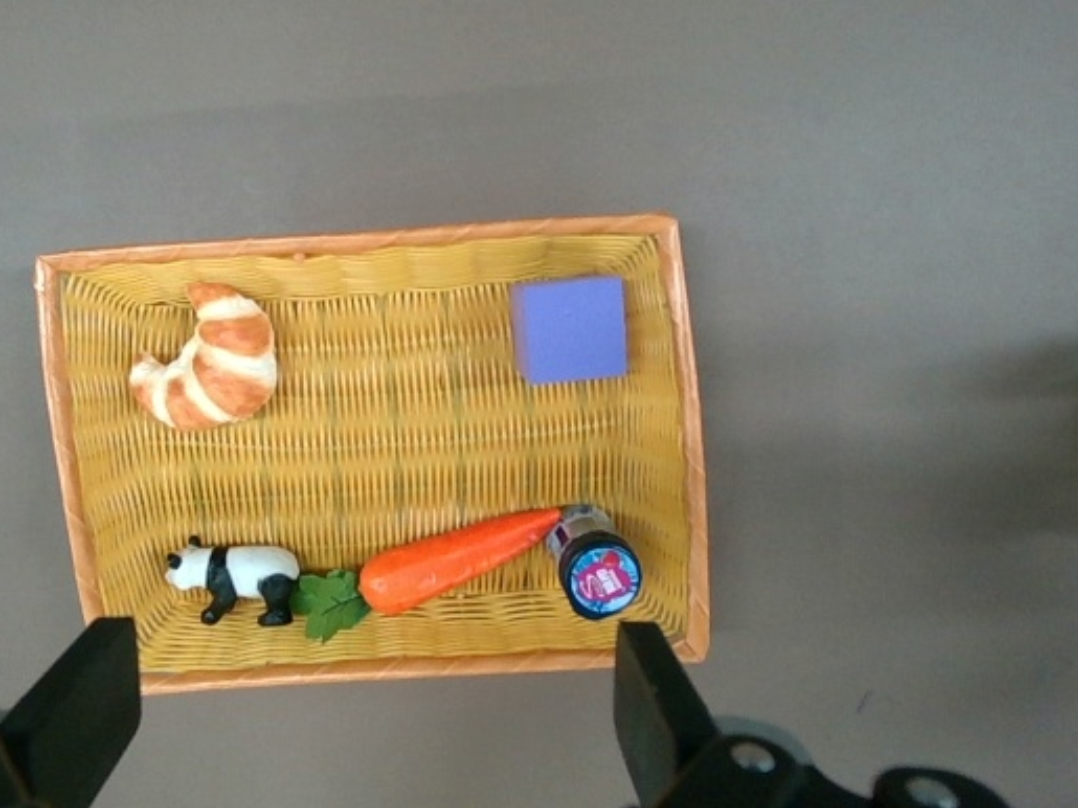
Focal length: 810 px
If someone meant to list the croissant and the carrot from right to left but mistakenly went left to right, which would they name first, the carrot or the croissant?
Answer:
the croissant
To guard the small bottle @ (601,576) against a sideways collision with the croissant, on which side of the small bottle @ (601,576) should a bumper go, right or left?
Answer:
left
